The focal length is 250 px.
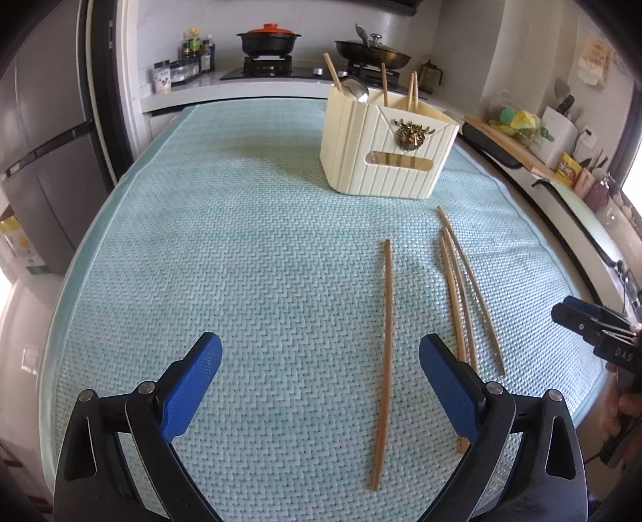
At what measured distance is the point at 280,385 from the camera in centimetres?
16.1

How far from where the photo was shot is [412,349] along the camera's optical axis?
0.191m

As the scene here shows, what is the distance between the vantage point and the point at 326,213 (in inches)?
11.39

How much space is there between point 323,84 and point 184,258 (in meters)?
0.674

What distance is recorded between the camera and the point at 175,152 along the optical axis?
1.184 feet

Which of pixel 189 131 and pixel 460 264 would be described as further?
pixel 189 131

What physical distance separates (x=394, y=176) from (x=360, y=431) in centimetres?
28.8

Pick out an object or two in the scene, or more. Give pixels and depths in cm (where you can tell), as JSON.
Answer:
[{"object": "spoon", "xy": [355, 89], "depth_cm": 30.0}, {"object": "cream ribbed utensil holder", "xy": [385, 155], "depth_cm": 27.5}, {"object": "black pot", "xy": [268, 40]}, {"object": "mat", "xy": [241, 241], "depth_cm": 24.5}, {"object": "pan", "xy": [371, 50]}, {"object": "fridge", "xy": [36, 141]}]

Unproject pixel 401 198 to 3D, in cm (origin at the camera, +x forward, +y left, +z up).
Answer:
(33.3, -11.8, 9.6)

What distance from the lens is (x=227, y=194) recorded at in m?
0.293

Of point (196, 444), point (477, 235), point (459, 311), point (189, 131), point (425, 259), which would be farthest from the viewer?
point (189, 131)

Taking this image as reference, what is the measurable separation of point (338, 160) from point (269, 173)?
0.345 feet

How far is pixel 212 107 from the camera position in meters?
0.540

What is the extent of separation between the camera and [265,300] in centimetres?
20.6

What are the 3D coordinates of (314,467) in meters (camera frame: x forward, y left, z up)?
(0.124, 0.003, -0.134)

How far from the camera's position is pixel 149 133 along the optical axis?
23.33 inches

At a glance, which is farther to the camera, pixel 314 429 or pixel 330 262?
pixel 330 262

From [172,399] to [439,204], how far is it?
38.5cm
